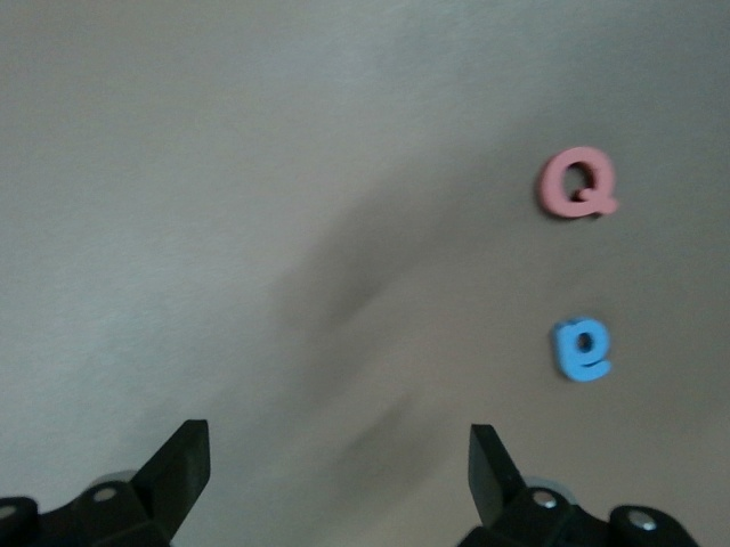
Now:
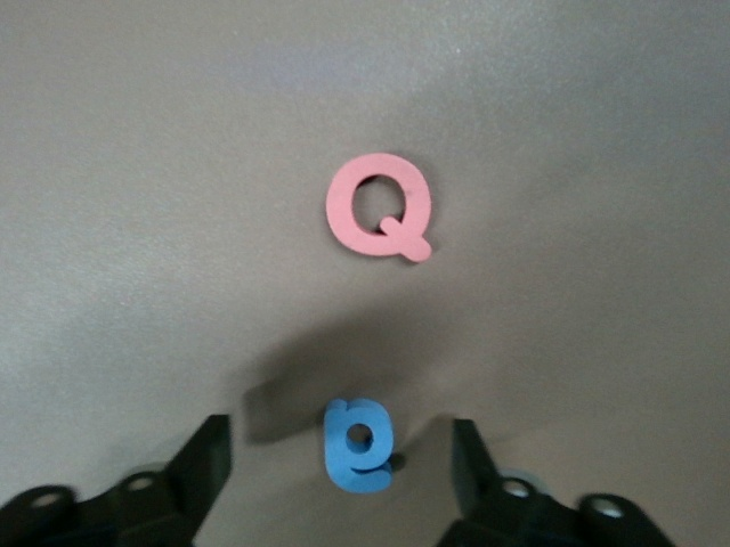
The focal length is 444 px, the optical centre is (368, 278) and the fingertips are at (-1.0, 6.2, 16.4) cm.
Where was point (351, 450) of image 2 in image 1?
[579, 352]
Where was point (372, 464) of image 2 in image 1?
[595, 358]
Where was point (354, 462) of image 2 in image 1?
[582, 360]
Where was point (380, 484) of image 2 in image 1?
[603, 371]
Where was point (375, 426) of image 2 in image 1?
[595, 332]
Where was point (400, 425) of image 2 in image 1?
[613, 327]
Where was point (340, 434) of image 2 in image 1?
[569, 343]
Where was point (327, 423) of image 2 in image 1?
[558, 339]
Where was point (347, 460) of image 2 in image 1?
[577, 360]
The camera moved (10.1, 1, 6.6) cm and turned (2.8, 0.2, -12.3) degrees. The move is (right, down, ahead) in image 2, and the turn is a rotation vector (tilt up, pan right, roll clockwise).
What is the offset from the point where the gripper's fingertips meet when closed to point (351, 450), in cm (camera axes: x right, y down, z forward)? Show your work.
In image 1: (579, 352)
Lens distortion: small
Without the rotation = (579, 352) rotated by (-2.8, -0.2, 12.3) degrees = (556, 418)
Parallax in x = 556 − 351 = 205 px
Pixels from centre = 556 − 368 = 188 px
Depth = (focal length × move right − pixels from centre × move ahead) / parallax = (444 × 10.1 − 188 × 6.6) / 205 = (4484.4 − 1240.8) / 205 = 3243.6 / 205 = 15.8 cm
Right of the camera = (x − centre x) × depth / focal length = (351 − 368) × 15.8 / 444 = -0.6 cm
Down from the camera = (y − centre y) × depth / focal length = (450 − 278) × 15.8 / 444 = 6.1 cm
From the fingertips = (right, down, depth) − fingertips = (-0.6, 6.1, 15.8) − (-1.0, 6.2, 16.4) = (0.4, -0.1, -0.6) cm
Is that point where the fingertips would close? yes
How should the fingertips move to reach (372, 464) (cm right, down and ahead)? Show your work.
In image 1: (595, 358)
Lens distortion: small
Without the rotation = (595, 358) rotated by (-2.8, -0.2, 12.3) degrees = (571, 427)
Parallax in x = 571 − 372 = 199 px
Pixels from centre = 571 − 368 = 203 px
Depth = (focal length × move right − pixels from centre × move ahead) / parallax = (444 × 10.1 − 203 × 6.6) / 199 = (4484.4 − 1339.8) / 199 = 3144.6 / 199 = 15.8 cm
Right of the camera = (x − centre x) × depth / focal length = (372 − 368) × 15.8 / 444 = 0.1 cm
Down from the camera = (y − centre y) × depth / focal length = (464 − 278) × 15.8 / 444 = 6.6 cm
From the fingertips = (right, down, depth) − fingertips = (0.1, 6.6, 15.8) − (-1.0, 6.2, 16.4) = (1.1, 0.4, -0.6) cm
Is that point where the fingertips would close? yes
